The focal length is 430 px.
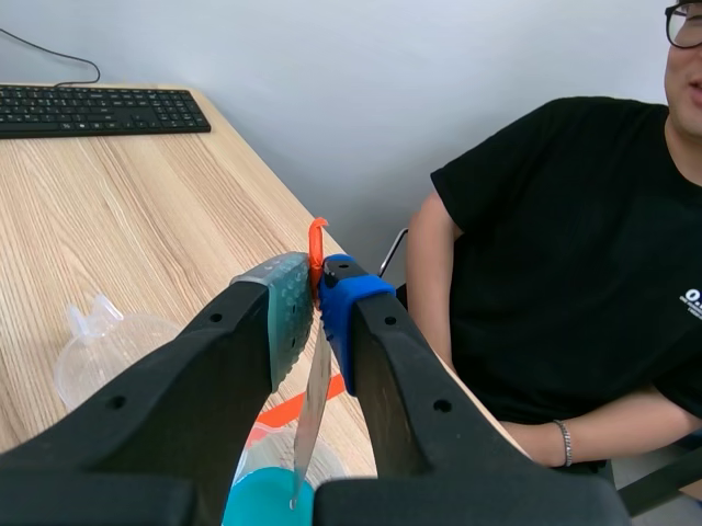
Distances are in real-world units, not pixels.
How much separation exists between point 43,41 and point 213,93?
1.005 feet

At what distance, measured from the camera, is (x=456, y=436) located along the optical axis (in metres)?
0.060

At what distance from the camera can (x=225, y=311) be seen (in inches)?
3.51

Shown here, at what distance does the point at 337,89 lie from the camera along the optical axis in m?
0.804

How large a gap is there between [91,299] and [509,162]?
0.564 meters

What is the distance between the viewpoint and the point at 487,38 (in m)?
0.737

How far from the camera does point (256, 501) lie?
334 millimetres

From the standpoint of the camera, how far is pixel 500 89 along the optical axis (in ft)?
2.599

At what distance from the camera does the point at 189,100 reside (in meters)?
0.744

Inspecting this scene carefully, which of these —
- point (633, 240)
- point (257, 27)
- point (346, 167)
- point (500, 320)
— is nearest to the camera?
point (633, 240)

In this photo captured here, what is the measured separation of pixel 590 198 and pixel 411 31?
416 mm

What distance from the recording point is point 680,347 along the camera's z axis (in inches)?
22.54

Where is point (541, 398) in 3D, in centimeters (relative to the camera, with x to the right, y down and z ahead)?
(28.2, 21.1, 65.4)

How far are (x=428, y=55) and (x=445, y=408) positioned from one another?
2.630 feet

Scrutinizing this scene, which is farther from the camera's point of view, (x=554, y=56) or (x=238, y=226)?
(x=554, y=56)

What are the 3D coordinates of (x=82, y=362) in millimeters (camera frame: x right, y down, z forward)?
(-210, 78, 324)

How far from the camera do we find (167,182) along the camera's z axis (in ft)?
1.965

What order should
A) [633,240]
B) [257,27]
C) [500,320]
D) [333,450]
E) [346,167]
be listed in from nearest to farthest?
[333,450] → [633,240] → [500,320] → [257,27] → [346,167]

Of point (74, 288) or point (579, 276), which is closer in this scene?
point (74, 288)

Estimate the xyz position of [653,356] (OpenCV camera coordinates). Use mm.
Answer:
(410, 133, 588)

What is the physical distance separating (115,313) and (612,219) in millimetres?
581

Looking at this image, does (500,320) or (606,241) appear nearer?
(606,241)

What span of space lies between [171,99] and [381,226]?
1.651 feet
